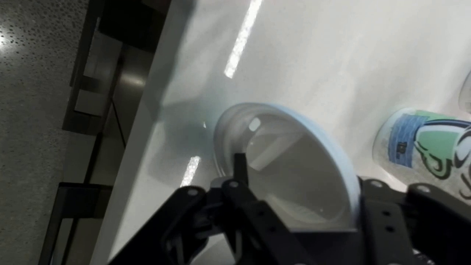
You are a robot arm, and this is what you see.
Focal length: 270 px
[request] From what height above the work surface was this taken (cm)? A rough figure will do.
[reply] 13 cm.
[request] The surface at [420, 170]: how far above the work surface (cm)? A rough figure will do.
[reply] 5 cm.
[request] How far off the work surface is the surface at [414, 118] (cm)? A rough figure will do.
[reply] 2 cm.
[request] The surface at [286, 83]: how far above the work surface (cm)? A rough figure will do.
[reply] 0 cm.
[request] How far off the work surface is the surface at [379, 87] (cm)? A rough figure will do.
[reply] 0 cm.
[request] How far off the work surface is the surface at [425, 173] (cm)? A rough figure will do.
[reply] 5 cm.
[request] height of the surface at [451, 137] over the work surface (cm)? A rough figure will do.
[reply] 5 cm.
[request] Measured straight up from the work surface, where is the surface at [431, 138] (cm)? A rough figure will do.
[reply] 4 cm.
